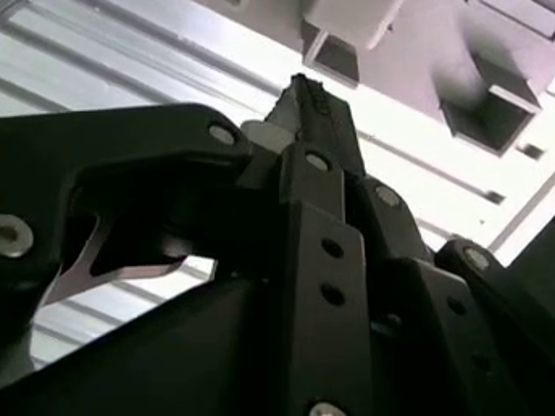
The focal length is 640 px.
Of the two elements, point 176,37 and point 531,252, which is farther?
point 531,252

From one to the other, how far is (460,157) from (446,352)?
334mm

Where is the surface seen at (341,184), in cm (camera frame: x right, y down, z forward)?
(1.2, -0.5, 12.1)

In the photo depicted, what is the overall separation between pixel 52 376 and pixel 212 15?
0.32 m

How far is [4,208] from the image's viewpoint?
0.260 ft

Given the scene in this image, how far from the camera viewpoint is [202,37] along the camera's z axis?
36.8cm

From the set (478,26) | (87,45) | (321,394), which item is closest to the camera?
(321,394)

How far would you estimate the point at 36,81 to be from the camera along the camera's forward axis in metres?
0.39

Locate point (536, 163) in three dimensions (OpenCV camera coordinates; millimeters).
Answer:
(163, -28, 405)

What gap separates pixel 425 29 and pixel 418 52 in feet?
0.04

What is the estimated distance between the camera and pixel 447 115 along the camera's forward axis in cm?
36.6

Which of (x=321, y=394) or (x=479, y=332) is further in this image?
(x=479, y=332)

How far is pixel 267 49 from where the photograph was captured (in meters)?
0.37

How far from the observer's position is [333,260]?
3.75 inches

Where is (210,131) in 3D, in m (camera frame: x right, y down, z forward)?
(-0.012, -0.014, 0.117)

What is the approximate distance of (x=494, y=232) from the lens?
0.44m

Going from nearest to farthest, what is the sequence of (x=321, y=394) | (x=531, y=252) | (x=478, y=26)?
(x=321, y=394) < (x=478, y=26) < (x=531, y=252)

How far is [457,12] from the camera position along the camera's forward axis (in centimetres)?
34.4

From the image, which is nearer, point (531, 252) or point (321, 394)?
point (321, 394)

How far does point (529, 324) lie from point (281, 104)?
80 mm

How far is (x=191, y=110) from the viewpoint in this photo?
11.9 cm

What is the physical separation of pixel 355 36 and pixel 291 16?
14.5 centimetres
